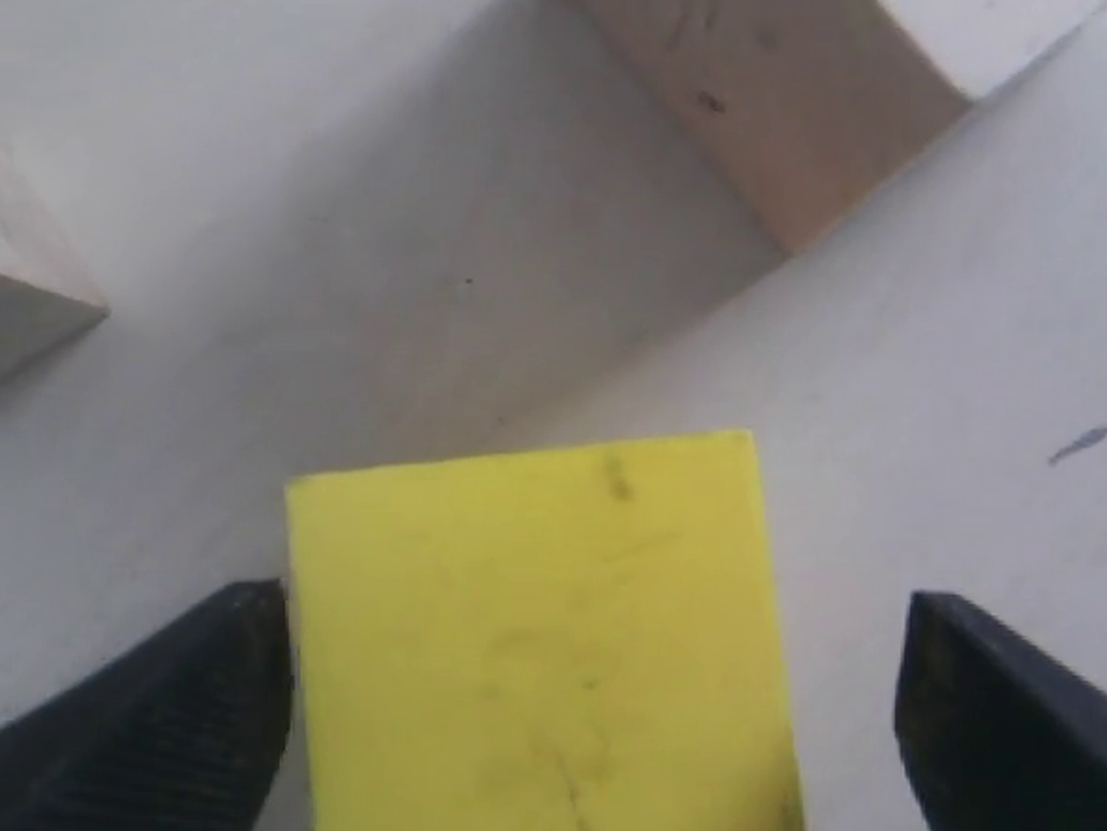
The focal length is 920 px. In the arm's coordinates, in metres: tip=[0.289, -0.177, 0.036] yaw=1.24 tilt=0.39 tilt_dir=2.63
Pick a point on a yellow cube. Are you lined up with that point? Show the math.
Yellow cube: at (535, 713)
Where the gripper would land: (609, 654)
Error right in the picture: about -0.010 m
Error up in the picture: about -0.007 m
Picture right, in the arm's axes = (cos(yaw), sin(yaw)) = (cos(1.24), sin(1.24)) = (0.325, 0.946)
Picture up, in the arm's axes = (-sin(yaw), cos(yaw)) = (-0.946, 0.325)
Move = error right * picture right + error up * picture up = -0.010 * (0.325, 0.946) + (-0.007) * (-0.946, 0.325) = (0.003, -0.012) m
Target = tip + move = (0.289, -0.177) + (0.003, -0.012) = (0.292, -0.189) m
Distance to move = sqrt(0.003^2 + (-0.012)^2) = 0.012 m
Lined up (within 0.02 m)? 0.012 < 0.02, so yes
